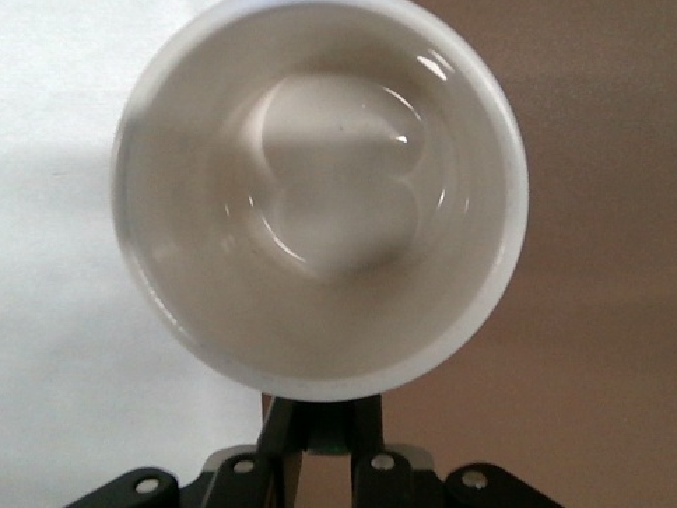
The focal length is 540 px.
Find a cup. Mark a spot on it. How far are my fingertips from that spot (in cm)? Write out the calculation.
Where the fingertips would meet: at (327, 419), depth ≈ 16.4 cm
Cup: at (321, 170), depth ≈ 19.9 cm
Ahead = object depth − fingertip depth = 19.9 − 16.4 = 3.5 cm
Right of the fingertips ≈ -0.5 cm
Down from the fingertips ≈ -7.9 cm
Distance = √(ahead² + right² + down²) = √(3.5² + (-0.5)² + (-7.9)²) = 8.7 cm
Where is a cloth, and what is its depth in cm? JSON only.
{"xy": [53, 386], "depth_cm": 27.5}
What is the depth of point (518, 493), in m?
0.105
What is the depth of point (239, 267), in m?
0.177
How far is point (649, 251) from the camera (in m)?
0.250
